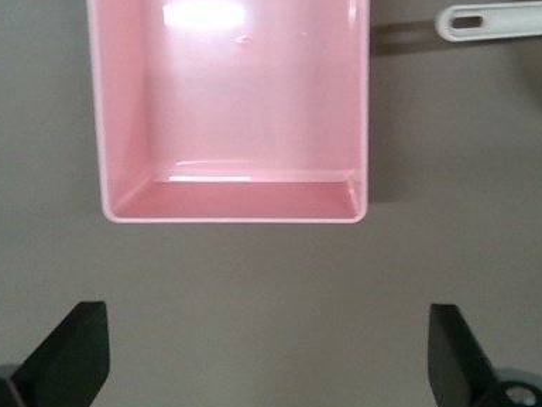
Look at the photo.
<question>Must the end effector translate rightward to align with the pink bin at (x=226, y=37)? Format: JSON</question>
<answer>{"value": false}</answer>
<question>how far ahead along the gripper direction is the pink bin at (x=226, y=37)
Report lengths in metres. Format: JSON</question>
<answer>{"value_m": 0.42}</answer>
